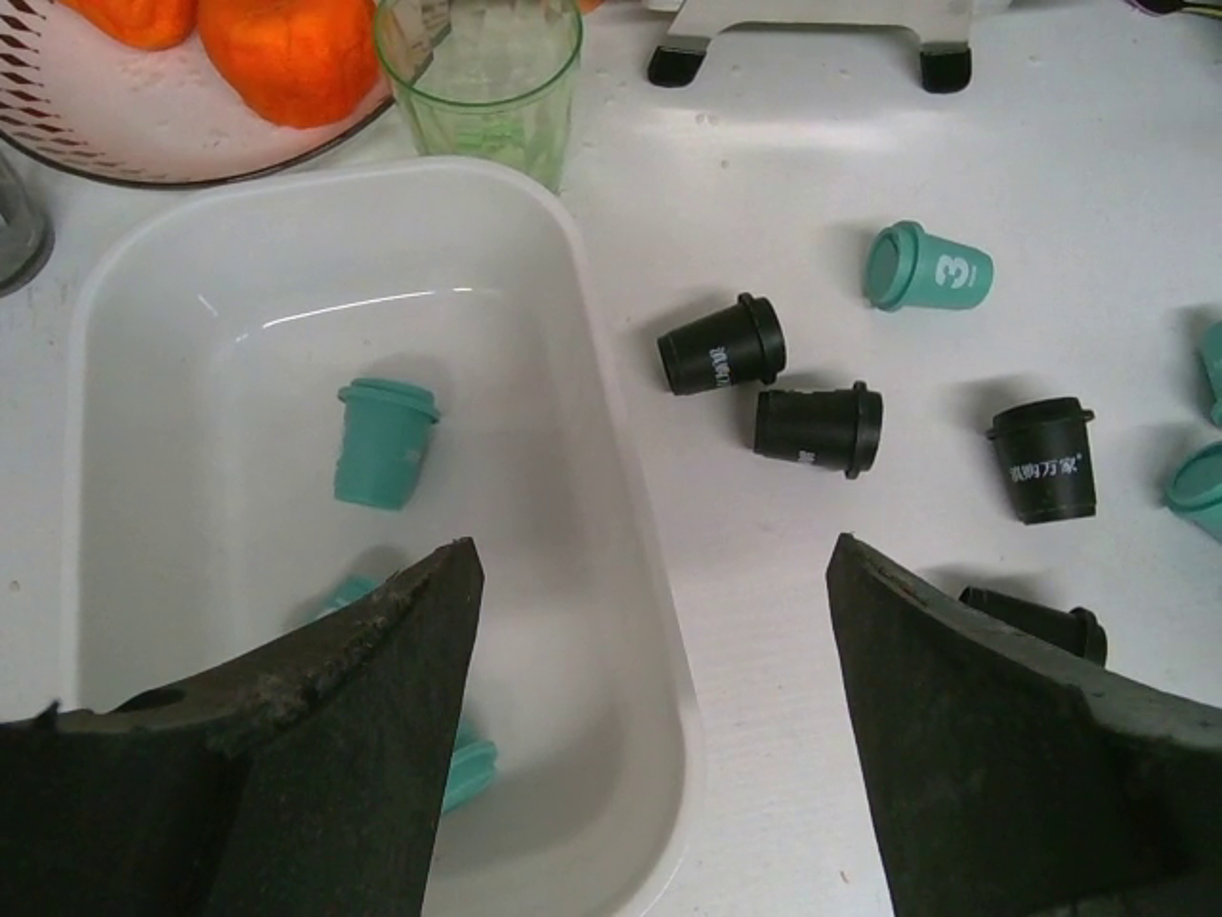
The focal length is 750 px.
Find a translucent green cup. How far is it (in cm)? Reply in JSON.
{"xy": [482, 71], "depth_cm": 30.7}
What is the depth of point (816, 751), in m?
0.26
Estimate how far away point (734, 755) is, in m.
0.25
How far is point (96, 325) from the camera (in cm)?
23.5
